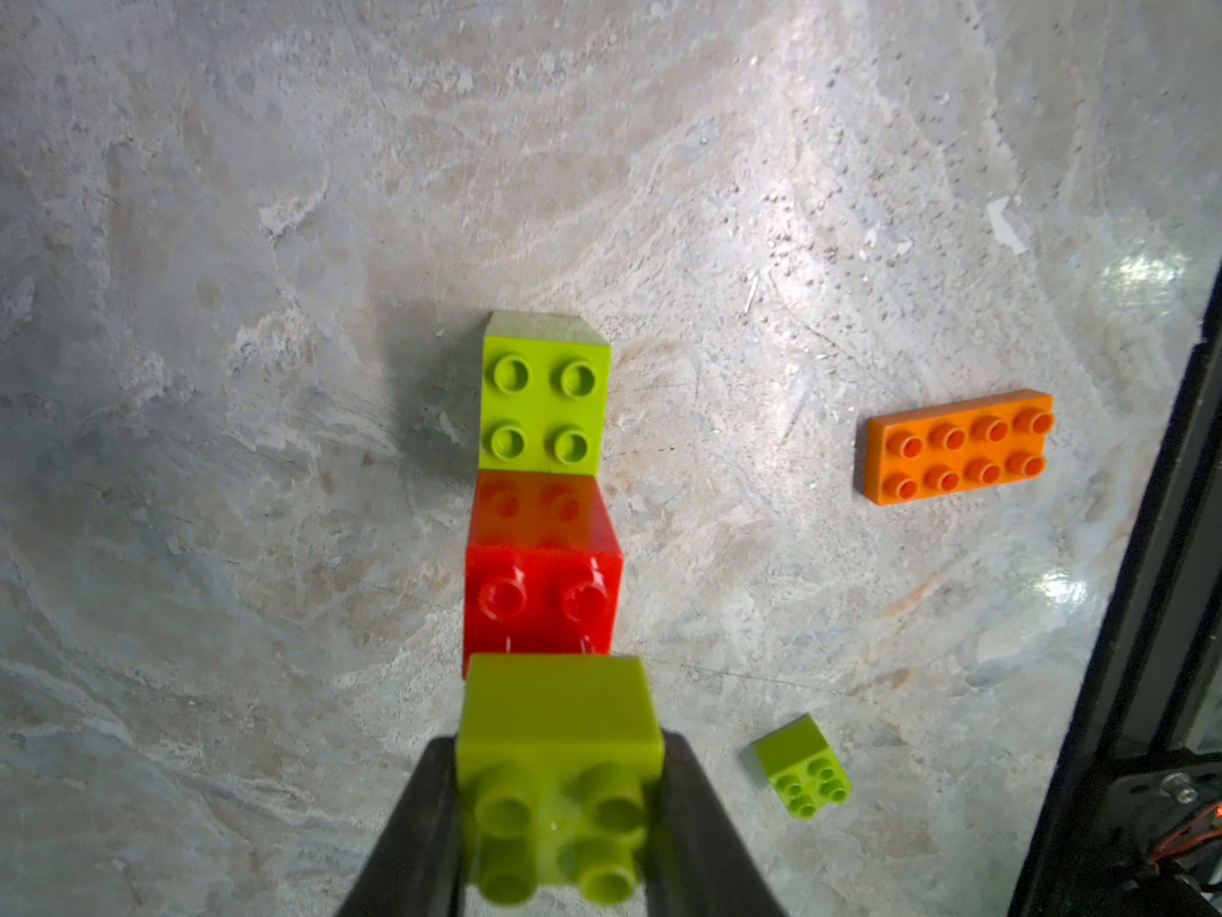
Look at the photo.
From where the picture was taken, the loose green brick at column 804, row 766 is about 9.7 inches away.
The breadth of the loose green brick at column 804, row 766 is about 1.3 inches.
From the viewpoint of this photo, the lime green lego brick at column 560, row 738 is 3.1 inches away.
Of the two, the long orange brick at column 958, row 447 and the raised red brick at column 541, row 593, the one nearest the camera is the raised red brick.
